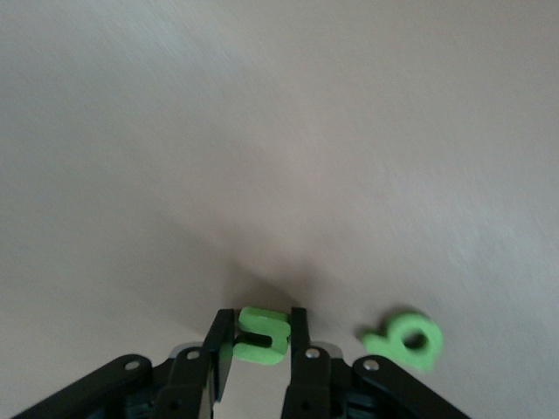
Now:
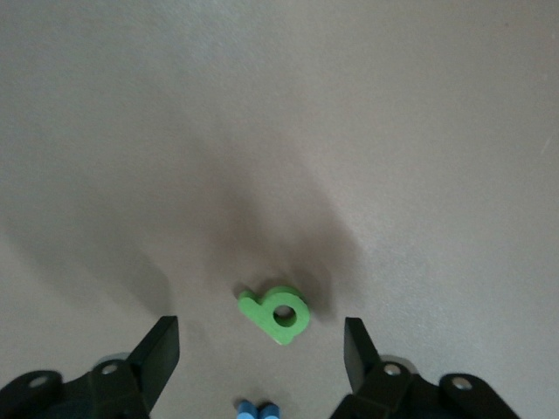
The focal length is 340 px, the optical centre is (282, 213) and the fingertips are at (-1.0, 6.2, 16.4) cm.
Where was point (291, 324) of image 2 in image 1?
[425, 348]
